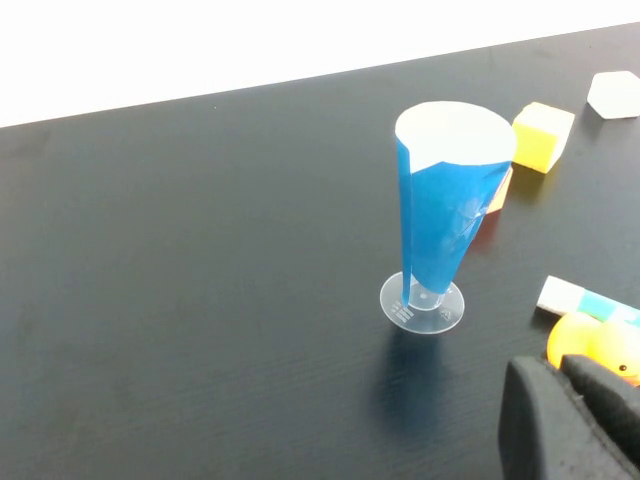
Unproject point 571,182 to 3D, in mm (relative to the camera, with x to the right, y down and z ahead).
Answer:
(196, -51, 483)

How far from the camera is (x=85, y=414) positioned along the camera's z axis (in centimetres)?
32.2

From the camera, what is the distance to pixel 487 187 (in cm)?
28.6

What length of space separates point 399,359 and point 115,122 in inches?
13.86

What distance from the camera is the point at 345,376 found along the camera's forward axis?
0.340 meters

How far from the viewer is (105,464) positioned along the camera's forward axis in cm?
30.1

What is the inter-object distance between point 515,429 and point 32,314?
0.341m

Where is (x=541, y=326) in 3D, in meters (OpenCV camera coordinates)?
(0.132, 0.048, 0.369)

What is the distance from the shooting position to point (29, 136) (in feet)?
1.742

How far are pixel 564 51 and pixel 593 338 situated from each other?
0.452 meters

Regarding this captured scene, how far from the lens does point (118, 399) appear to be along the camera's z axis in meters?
0.329

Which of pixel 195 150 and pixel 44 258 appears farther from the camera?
pixel 195 150

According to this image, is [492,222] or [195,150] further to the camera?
[195,150]

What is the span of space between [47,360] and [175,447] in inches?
3.88

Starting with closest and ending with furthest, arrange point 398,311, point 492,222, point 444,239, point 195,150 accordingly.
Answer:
1. point 444,239
2. point 398,311
3. point 492,222
4. point 195,150

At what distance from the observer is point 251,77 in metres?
0.607

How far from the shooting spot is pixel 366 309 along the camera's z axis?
0.378 meters

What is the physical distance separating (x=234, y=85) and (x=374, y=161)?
18.7 centimetres

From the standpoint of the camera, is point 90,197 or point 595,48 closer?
point 90,197

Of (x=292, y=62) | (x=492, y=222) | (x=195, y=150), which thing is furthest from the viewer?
(x=292, y=62)

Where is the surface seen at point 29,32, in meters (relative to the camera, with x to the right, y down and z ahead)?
(-0.244, -0.179, 0.511)

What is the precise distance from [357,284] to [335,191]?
104mm

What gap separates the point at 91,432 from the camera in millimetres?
315
